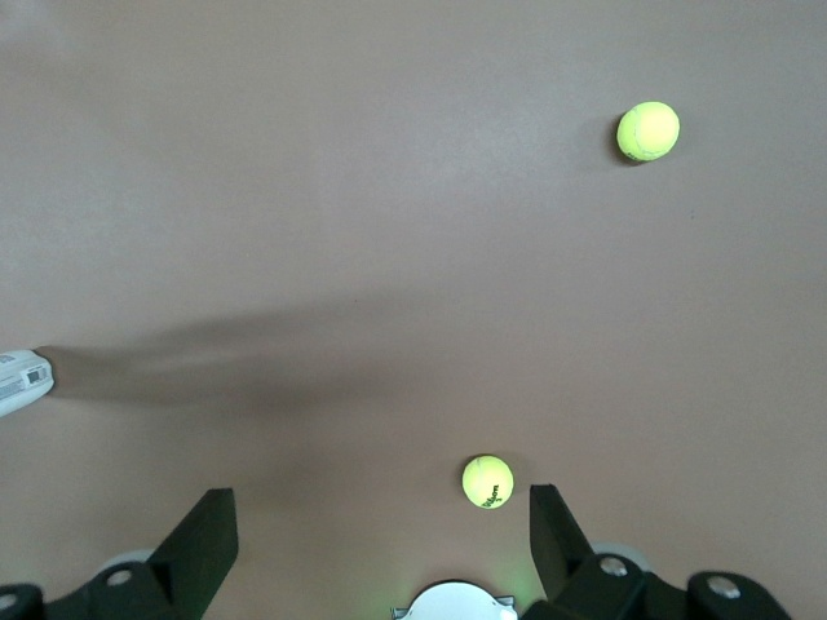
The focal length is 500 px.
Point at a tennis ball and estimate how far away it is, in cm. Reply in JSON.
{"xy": [650, 125], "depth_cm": 55.9}
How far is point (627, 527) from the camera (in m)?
0.720
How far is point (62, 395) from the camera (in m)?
0.695
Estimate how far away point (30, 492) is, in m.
0.727
